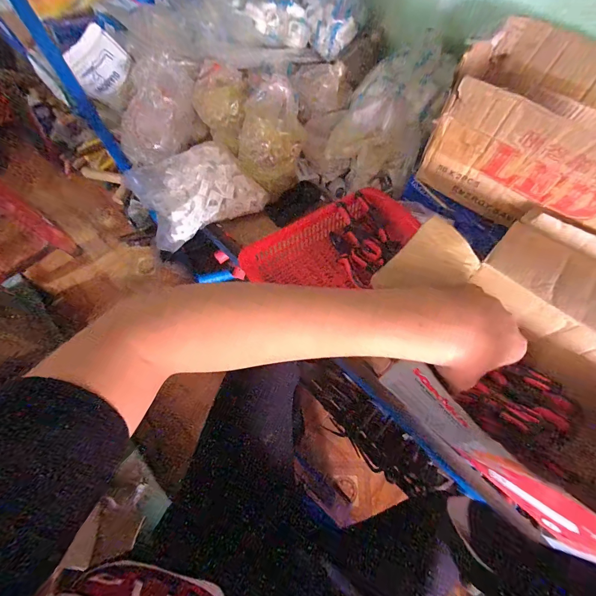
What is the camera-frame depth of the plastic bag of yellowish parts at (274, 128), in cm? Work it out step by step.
Edges: (284, 76), (266, 191)
Real span across the line of sight: about 20.7 cm
Span in pixels = sqrt((284 - 266)^2 + (191 - 76)^2) = 116 px
Focal length: about 310 px
Distance = focal length * real span / span in pixels = 310 * 20.7 / 116 = 55.3 cm
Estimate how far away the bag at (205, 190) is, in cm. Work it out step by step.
Edges: (156, 246), (267, 193)
Real span across the line of sight: about 22.9 cm
Span in pixels = sqrt((267 - 156)^2 + (246 - 193)^2) = 123 px
Distance = focal length * real span / span in pixels = 310 * 22.9 / 123 = 57.7 cm
